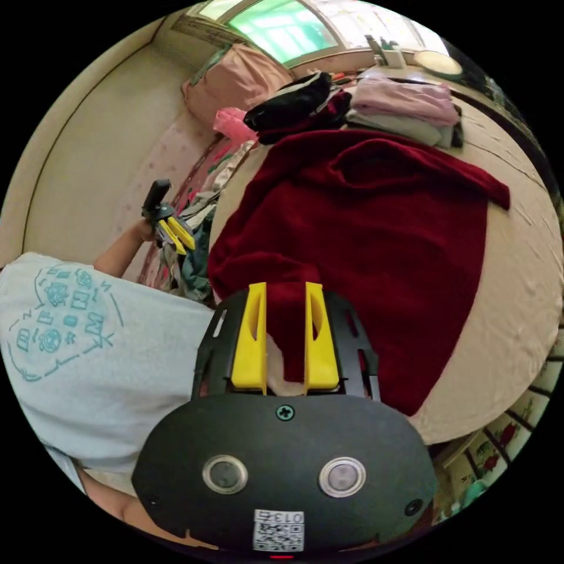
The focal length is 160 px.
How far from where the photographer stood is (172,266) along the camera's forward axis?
65.4 centimetres

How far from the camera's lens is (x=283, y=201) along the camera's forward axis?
13.11 inches

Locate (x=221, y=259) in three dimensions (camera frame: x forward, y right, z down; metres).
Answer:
(0.387, -0.154, -0.067)

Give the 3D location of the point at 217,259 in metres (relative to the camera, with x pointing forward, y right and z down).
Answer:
(0.393, -0.167, -0.066)

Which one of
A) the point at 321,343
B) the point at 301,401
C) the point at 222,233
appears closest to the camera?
the point at 301,401

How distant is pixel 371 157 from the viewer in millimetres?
228

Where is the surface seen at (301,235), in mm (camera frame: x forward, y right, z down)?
(305, 36, -98)

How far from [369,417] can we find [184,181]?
2.280 metres

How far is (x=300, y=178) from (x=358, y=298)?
29.0cm

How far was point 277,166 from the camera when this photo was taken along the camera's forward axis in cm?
33.2

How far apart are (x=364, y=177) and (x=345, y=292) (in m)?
0.220

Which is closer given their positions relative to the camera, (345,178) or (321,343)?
(321,343)

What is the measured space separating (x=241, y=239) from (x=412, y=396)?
0.432m

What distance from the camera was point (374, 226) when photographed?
0.235m

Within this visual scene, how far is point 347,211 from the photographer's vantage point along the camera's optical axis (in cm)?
26.7

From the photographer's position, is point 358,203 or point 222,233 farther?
point 222,233

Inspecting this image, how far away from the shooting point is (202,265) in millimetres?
547

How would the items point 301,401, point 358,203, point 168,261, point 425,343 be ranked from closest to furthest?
point 301,401, point 425,343, point 358,203, point 168,261

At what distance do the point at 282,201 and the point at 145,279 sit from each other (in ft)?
6.438

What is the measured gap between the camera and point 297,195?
328mm

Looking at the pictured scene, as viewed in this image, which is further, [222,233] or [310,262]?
[222,233]

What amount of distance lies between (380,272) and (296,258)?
14.8 centimetres

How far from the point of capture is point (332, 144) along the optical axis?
0.861 feet
